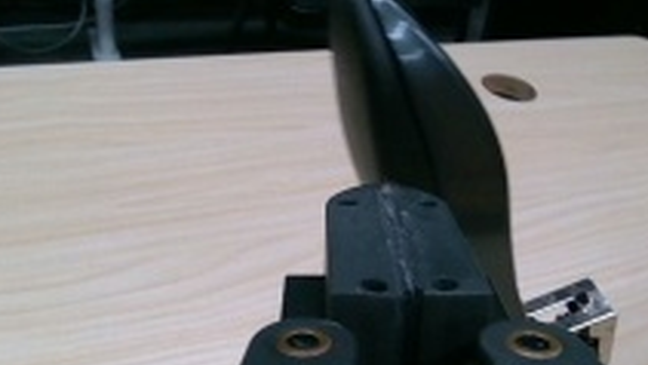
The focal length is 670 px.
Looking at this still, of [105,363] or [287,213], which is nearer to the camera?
[105,363]

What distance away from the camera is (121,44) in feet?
5.97

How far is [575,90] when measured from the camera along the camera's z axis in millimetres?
610

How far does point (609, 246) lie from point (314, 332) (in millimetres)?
397

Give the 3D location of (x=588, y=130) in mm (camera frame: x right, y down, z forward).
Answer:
(219, -43, 551)

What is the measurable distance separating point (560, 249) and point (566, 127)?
0.17 meters

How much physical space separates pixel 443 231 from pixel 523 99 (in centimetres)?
50.9

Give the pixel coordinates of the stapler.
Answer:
[425, 133]

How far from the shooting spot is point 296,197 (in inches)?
16.37

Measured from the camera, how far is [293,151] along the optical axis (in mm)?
454

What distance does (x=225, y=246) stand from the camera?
37.0 cm

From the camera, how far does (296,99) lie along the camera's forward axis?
1.681ft

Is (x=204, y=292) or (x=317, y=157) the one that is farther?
(x=317, y=157)

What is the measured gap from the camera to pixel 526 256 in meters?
0.40

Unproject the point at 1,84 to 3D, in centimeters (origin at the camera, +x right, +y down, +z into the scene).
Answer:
(-22.1, -6.7, 46.6)

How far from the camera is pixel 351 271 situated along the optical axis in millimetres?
89

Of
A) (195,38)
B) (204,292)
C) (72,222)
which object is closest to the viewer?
(204,292)

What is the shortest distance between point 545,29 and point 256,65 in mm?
1254
